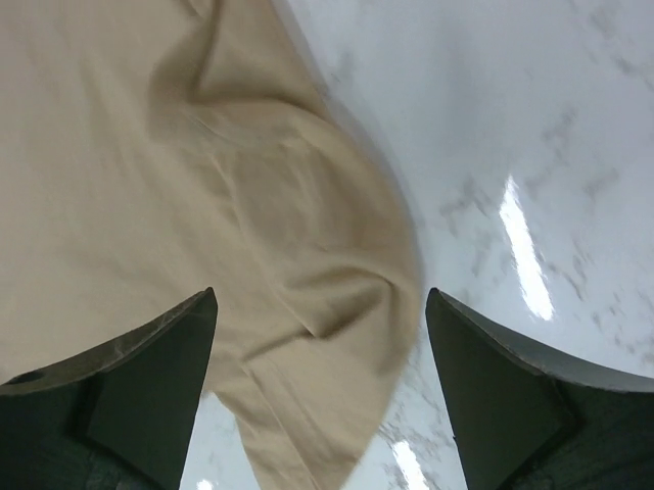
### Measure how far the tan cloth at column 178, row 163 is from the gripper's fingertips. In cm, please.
About 15.5 centimetres.

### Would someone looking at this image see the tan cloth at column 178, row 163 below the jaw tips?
No.

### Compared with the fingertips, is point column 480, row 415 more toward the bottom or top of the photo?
Bottom.

